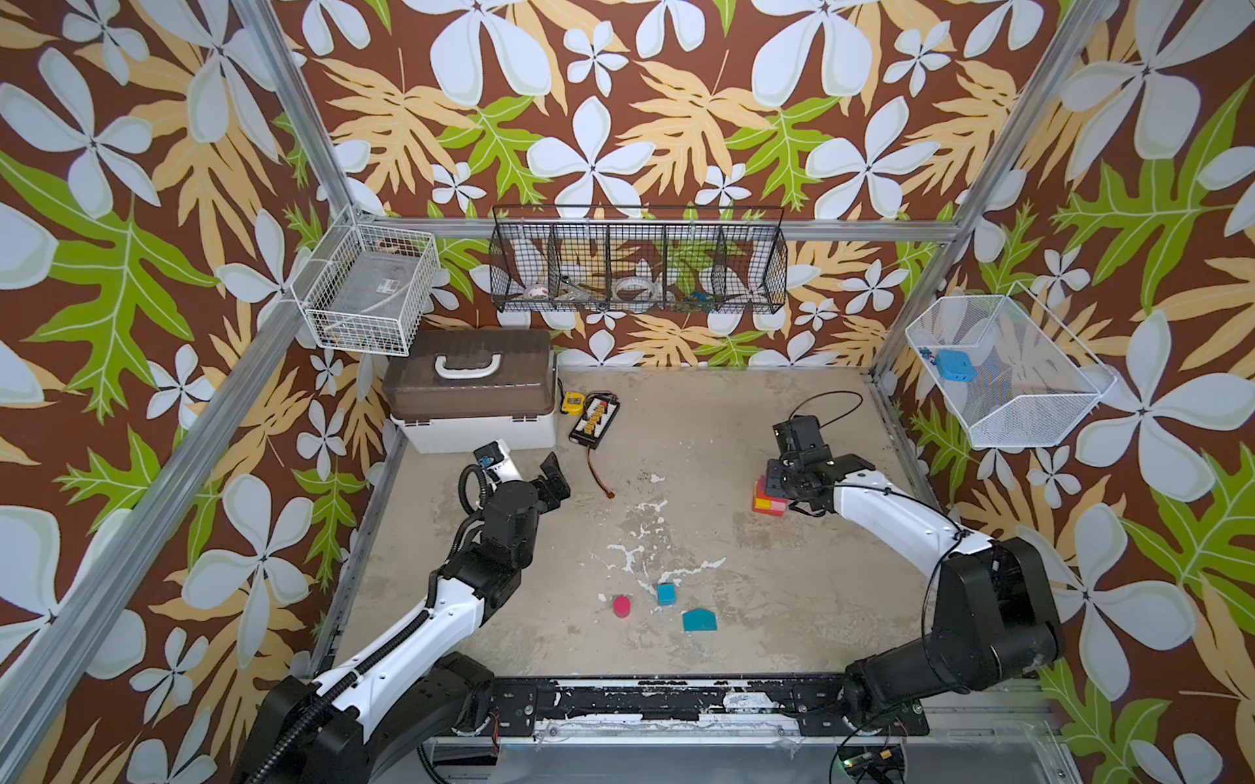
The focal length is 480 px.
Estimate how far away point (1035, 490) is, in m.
0.782
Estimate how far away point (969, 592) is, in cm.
43.9
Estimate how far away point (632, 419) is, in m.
1.138
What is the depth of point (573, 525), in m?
0.973
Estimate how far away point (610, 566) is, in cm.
90.9
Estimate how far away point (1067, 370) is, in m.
0.715
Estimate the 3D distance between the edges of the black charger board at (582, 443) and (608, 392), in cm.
14.8
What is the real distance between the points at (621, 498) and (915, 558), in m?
0.580
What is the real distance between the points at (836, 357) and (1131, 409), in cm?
65.1
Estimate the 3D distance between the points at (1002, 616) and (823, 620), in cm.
44.0
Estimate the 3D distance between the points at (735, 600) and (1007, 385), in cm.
61.0
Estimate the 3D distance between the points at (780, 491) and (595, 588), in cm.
37.9
